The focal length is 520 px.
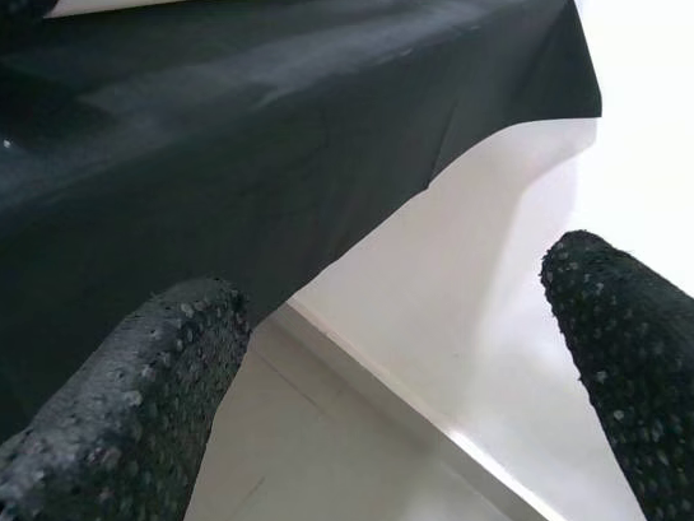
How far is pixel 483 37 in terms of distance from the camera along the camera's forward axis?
33.7cm

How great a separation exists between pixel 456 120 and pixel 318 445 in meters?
0.636

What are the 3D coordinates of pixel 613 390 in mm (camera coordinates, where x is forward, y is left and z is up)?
(78, -41, -20)

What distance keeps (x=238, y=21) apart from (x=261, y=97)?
0.058 metres

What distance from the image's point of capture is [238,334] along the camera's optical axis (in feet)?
0.322

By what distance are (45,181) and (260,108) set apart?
83 millimetres

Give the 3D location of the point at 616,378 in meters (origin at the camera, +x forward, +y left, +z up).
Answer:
(0.077, -0.041, -0.018)

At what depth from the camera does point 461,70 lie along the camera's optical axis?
0.331 metres

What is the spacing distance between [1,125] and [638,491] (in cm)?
17.2

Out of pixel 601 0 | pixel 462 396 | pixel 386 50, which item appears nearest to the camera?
pixel 386 50

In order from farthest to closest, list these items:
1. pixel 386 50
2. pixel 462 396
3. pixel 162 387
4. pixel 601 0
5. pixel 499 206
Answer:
pixel 462 396, pixel 499 206, pixel 601 0, pixel 386 50, pixel 162 387

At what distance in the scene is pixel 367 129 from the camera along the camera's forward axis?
0.266 metres

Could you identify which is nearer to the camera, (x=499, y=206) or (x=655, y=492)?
(x=655, y=492)

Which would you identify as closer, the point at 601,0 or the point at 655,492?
the point at 655,492

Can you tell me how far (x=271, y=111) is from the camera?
20.1 centimetres

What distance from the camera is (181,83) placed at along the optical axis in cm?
18.5

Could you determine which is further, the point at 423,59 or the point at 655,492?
the point at 423,59

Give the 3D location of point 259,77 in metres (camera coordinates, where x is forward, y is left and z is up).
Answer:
(0.205, 0.035, 0.073)

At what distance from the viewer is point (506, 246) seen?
62.7 cm

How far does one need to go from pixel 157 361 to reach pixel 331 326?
858 mm

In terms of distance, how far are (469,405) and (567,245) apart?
778 mm

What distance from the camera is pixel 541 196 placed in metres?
0.568

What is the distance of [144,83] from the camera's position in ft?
0.584
